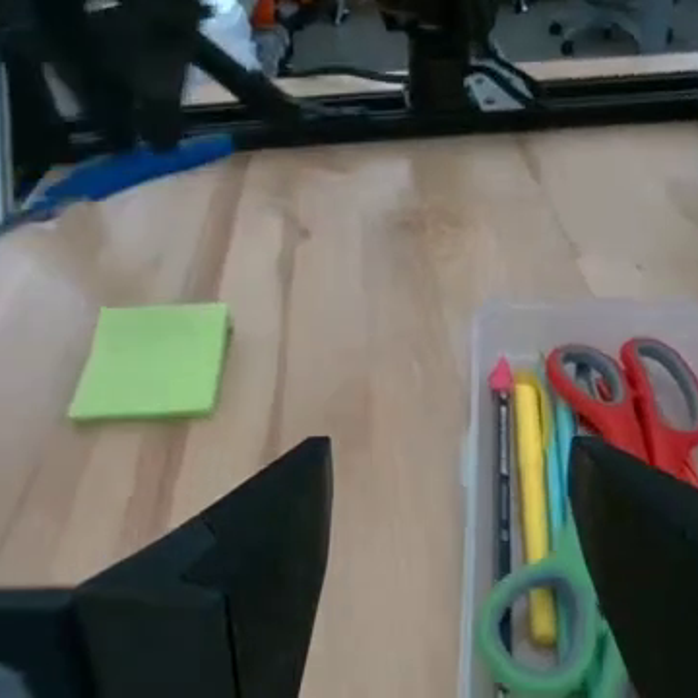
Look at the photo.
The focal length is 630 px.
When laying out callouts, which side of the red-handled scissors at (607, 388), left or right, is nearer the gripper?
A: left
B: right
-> A
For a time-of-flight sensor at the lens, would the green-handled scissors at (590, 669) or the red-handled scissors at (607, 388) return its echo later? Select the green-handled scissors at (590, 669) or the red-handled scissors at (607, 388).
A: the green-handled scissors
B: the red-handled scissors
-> B
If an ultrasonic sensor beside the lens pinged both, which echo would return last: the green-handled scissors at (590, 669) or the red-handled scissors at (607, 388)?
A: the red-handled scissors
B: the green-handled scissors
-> A
